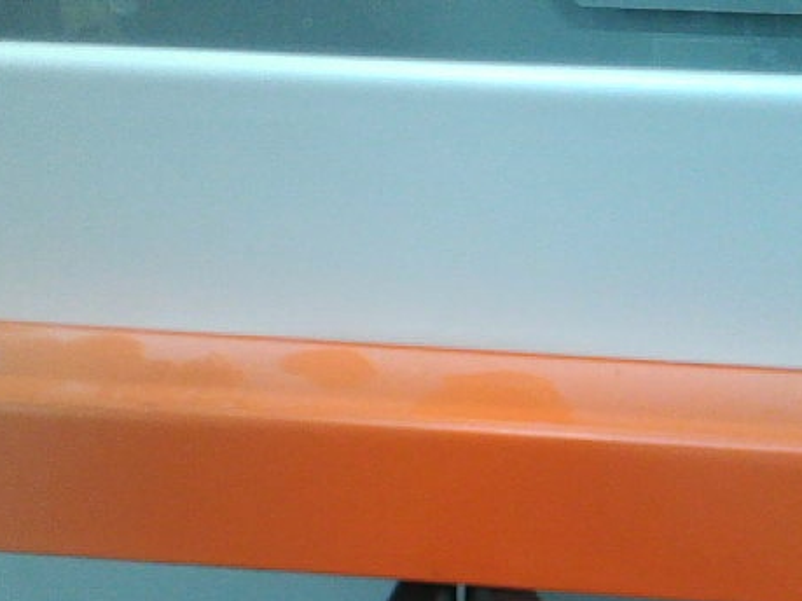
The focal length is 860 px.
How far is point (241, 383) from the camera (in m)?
0.101
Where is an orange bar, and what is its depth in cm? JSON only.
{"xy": [684, 481], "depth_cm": 9.6}
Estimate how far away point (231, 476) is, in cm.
9.9
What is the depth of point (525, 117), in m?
0.107
